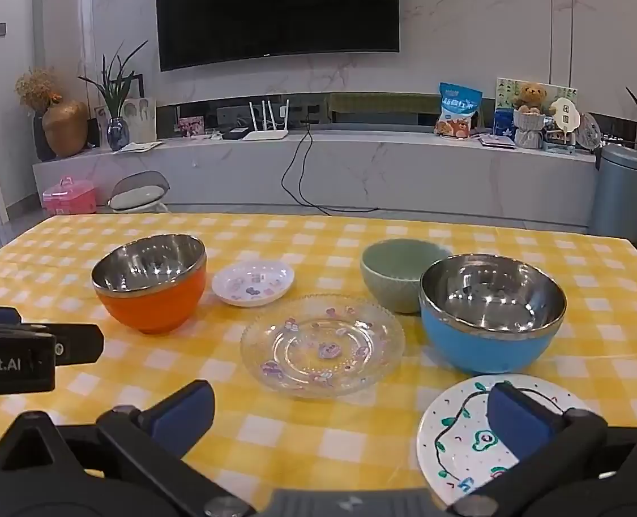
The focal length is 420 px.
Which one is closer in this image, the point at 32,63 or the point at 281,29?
the point at 281,29

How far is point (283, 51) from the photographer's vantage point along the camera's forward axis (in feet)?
5.880

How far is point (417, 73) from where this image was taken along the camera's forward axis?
1.768 m

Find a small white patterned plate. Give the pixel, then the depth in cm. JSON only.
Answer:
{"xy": [253, 283], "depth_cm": 50.5}

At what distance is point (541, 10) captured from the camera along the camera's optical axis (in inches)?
57.28

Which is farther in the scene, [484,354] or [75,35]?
[75,35]

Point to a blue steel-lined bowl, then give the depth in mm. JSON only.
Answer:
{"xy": [492, 314], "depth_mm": 357}

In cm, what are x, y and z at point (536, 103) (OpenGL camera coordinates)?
(92.7, 68.9, -158.1)

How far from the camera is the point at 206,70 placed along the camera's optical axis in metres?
2.011

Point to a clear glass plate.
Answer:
(323,346)

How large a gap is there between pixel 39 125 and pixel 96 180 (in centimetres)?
70.8

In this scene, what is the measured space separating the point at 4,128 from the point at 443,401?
9.954 ft

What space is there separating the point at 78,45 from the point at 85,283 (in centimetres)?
239.7

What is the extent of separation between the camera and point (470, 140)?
171.8 centimetres

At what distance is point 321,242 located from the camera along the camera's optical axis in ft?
1.964

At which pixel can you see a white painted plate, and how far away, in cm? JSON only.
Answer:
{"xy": [464, 447], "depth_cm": 26.6}

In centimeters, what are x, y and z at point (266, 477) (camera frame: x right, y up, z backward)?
(-3.8, -14.9, -26.4)

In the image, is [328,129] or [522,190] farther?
[328,129]

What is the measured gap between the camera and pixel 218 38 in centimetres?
183.0

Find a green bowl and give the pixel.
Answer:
[399,274]

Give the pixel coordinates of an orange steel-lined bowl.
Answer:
(151, 281)

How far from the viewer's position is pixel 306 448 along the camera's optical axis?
287mm

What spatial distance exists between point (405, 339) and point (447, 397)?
9.7 centimetres
